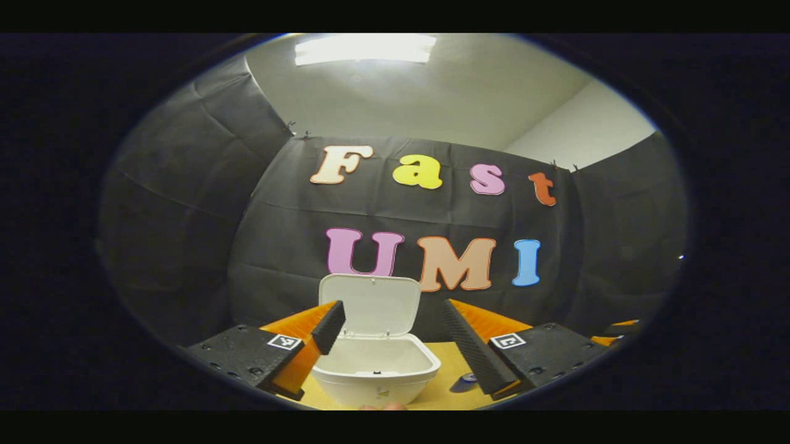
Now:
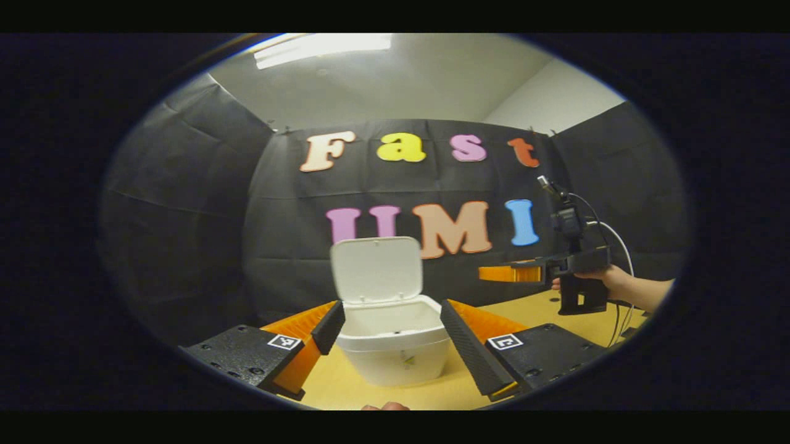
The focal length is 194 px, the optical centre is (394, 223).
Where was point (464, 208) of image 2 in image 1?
[471, 244]
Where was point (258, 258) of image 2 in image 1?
[249, 263]
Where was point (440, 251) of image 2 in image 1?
[438, 286]
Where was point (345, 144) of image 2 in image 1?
[361, 159]
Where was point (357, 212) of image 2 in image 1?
[358, 235]
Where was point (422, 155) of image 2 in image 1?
[438, 182]
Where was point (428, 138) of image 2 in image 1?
[448, 164]
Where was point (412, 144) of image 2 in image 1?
[430, 169]
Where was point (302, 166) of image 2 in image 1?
[312, 177]
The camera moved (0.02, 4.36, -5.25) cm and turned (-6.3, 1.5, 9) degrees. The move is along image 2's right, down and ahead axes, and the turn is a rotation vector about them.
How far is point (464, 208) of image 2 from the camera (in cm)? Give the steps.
Same point in image 1: (471, 244)
Lens distortion: small
Corrected for the turn = (471, 244) rotated by (6.3, -1.5, -9) degrees = (466, 211)
Disparity in y = 211 - 208 = 3 px, too small to triangulate
Depth by eye ≈ 82.5 cm
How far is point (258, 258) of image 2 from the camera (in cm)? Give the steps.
Same point in image 1: (249, 263)
Lens distortion: too large to triangulate
Depth by eye ≈ 74.4 cm
